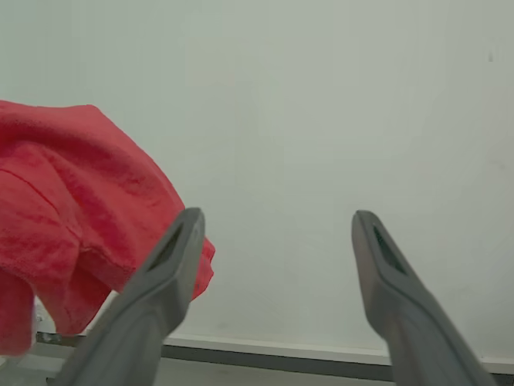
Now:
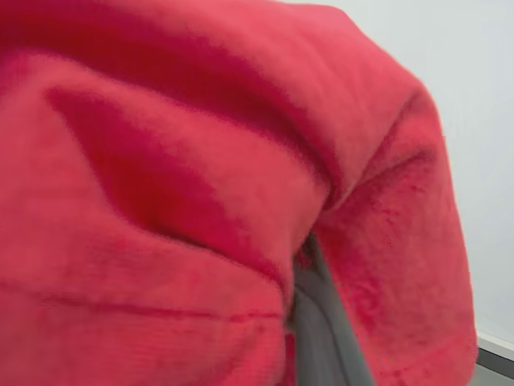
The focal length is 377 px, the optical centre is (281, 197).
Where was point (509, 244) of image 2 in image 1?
[325, 276]
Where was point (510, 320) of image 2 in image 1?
[344, 339]
